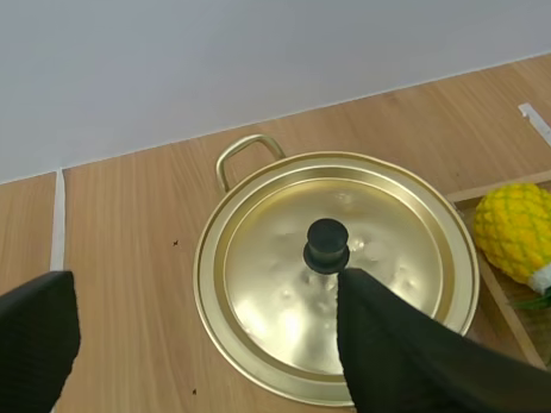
The black knob has a width of 2.4 centimeters.
From the look of it, the black knob is 26.0 centimeters from the camera.
